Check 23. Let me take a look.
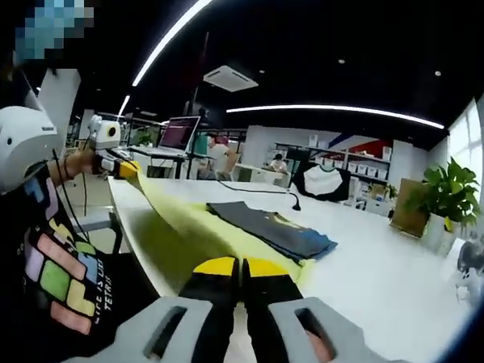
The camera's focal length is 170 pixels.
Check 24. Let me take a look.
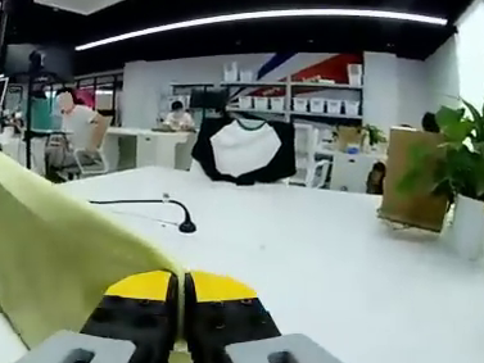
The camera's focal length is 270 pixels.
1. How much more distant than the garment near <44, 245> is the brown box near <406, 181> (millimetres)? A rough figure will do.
416 millimeters
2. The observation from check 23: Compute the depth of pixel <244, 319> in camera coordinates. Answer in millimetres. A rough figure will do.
130 millimeters
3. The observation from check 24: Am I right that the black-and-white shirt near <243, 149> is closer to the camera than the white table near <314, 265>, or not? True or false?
false
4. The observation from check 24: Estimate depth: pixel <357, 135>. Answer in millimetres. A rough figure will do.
2811 millimeters
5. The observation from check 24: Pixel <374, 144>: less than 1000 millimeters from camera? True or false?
false
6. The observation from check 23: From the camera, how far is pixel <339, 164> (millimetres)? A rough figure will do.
4600 millimeters
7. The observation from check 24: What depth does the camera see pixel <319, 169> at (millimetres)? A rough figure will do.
2554 millimeters
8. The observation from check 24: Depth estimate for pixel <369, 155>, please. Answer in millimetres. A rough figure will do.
2660 millimeters
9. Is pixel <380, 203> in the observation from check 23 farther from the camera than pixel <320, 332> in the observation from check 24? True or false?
true
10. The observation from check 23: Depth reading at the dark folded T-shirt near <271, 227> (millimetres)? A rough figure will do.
403 millimeters
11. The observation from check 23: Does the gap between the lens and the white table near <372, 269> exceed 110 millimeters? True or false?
true
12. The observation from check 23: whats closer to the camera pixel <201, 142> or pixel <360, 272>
pixel <360, 272>
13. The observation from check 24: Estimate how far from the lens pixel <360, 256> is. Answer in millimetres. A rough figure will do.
496 millimeters
